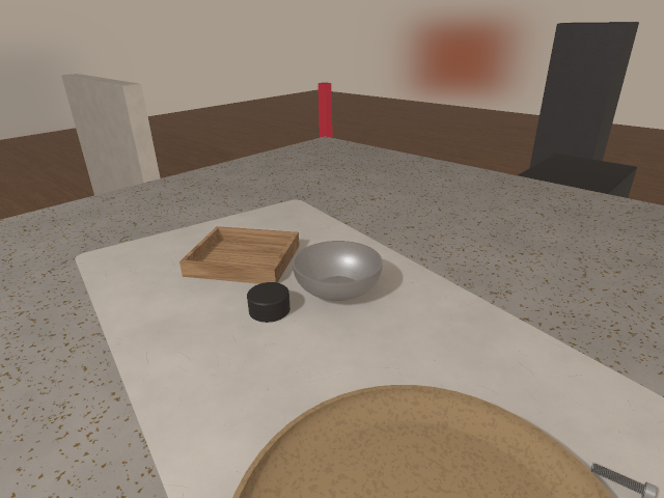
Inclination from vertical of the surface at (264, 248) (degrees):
90
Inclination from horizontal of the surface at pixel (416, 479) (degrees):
0
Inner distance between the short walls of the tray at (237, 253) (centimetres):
9.7
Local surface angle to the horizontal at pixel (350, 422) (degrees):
22
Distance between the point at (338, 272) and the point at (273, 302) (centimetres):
9.9
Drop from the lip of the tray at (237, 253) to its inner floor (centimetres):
1.4
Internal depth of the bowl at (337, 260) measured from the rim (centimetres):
3.1
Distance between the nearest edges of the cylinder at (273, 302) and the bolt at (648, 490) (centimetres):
25.5
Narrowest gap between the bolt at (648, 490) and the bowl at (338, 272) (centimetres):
21.2
